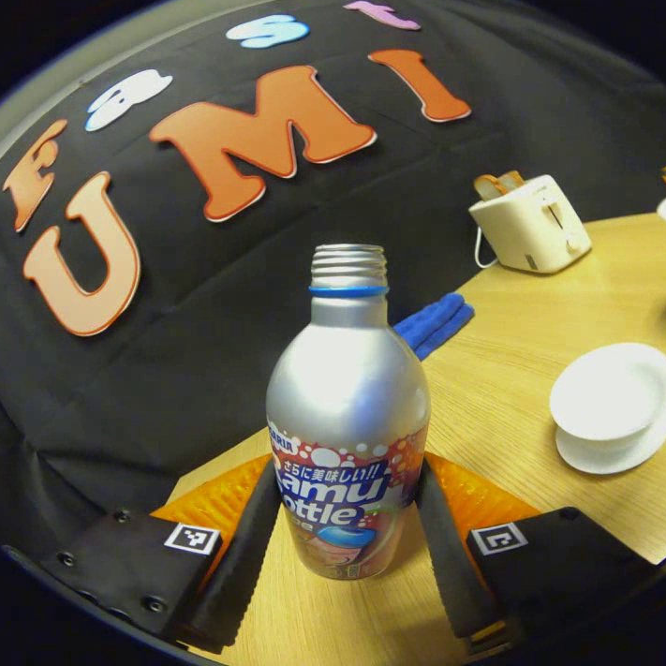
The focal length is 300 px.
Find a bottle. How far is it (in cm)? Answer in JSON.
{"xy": [347, 391], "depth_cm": 8.7}
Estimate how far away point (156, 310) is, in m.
0.453
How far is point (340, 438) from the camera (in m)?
0.085
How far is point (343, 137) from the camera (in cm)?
46.5
